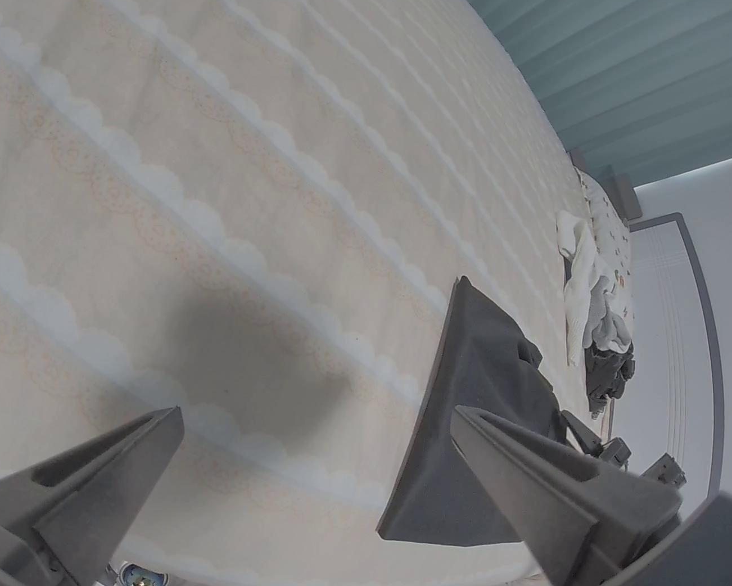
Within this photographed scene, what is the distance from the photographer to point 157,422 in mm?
69

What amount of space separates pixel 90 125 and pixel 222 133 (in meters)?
0.071

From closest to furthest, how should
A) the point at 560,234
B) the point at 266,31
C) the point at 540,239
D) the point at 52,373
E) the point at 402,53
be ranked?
the point at 52,373 < the point at 266,31 < the point at 402,53 < the point at 540,239 < the point at 560,234

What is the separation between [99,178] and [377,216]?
173mm

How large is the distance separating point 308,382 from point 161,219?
0.112 metres

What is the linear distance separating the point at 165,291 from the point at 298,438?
0.100 metres

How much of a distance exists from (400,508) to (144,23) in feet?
1.170

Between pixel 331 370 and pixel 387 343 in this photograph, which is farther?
pixel 387 343

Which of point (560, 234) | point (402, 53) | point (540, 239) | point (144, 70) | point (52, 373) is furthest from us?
point (560, 234)

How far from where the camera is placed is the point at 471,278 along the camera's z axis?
28.7 centimetres

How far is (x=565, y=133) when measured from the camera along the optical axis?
130.4 cm

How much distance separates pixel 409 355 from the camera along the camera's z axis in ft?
0.691

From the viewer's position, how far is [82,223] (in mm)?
85

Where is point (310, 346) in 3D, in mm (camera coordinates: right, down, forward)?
(-30, 30, 157)

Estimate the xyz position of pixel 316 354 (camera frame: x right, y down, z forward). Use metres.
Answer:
(-0.027, 0.034, 0.158)

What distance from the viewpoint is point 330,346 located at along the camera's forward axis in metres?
0.166

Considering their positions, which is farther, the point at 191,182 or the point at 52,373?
the point at 191,182

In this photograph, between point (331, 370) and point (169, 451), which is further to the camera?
point (331, 370)

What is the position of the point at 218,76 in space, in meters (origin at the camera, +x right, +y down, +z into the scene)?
(-0.086, -0.133, 0.135)

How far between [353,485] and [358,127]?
0.252 metres

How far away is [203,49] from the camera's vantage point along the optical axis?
5.07 inches

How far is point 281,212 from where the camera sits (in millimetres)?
156

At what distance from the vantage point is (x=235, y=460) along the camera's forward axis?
11.9 cm
